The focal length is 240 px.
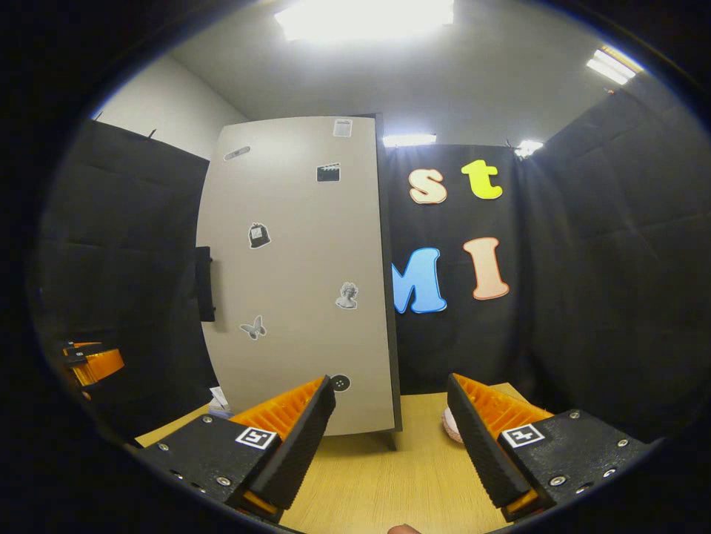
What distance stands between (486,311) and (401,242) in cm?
50.2

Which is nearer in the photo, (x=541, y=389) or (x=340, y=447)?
(x=340, y=447)

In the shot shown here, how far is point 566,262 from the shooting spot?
0.662 metres

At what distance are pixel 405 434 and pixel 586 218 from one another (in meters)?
1.056

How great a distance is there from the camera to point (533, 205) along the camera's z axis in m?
0.884

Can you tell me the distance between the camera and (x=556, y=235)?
0.733 meters

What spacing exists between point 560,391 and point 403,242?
1.008 meters

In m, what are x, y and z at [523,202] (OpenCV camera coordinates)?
(0.843, -0.385, 0.947)

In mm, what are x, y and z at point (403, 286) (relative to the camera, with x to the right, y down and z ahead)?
(198, 93, 970)

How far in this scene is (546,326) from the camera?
2.370 feet

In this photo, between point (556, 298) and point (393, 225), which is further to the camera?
point (393, 225)

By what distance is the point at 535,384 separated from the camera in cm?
68.2

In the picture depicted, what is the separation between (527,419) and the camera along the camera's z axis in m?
0.064

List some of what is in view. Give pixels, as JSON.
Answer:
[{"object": "tall matte light-grey cabinet door", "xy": [300, 274]}]

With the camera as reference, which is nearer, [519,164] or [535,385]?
[535,385]

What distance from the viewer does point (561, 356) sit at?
595 mm

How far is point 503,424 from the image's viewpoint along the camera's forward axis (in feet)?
0.226

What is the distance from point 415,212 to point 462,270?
36.9 centimetres
